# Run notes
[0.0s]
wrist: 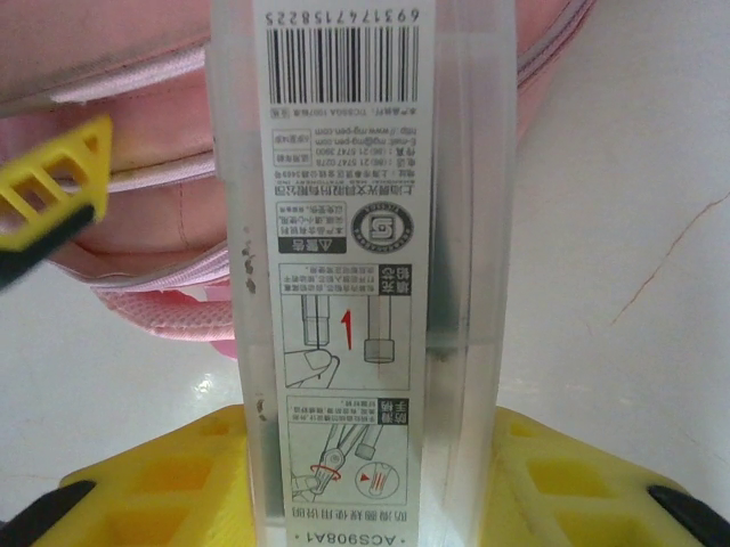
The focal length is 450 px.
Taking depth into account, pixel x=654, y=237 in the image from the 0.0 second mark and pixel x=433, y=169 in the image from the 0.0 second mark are 16.9 centimeters apart.
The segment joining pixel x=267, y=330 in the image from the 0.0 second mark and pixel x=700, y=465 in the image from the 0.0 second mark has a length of 23.6 centimeters.
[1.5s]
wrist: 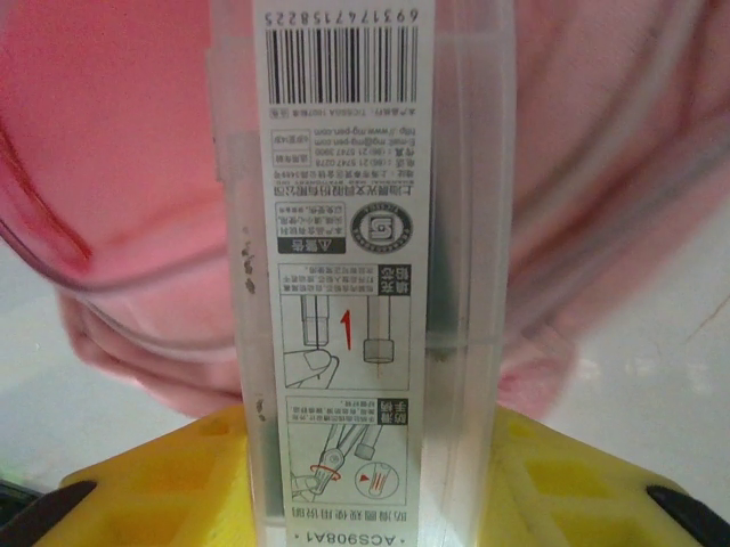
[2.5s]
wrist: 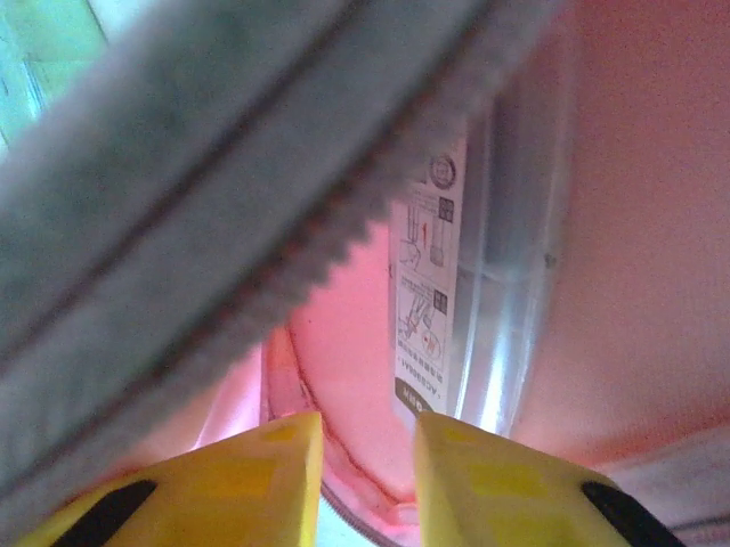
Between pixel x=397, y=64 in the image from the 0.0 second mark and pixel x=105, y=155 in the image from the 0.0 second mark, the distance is 12.5 centimeters.
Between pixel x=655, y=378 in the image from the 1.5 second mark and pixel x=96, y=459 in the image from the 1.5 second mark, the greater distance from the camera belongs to pixel x=96, y=459 in the image from the 1.5 second mark.
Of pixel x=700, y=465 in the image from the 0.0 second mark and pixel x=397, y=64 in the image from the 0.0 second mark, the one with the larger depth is pixel x=700, y=465 in the image from the 0.0 second mark.
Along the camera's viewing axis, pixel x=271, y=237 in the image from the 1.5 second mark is 6.9 centimeters out.
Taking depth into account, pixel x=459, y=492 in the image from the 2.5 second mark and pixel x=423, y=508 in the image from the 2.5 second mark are 1.5 centimeters apart.
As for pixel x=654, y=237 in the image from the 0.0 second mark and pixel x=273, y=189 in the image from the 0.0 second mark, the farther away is pixel x=654, y=237 in the image from the 0.0 second mark.
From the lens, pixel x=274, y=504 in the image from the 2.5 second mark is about 5.9 centimeters away.
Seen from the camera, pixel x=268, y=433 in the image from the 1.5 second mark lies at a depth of 7.8 centimeters.
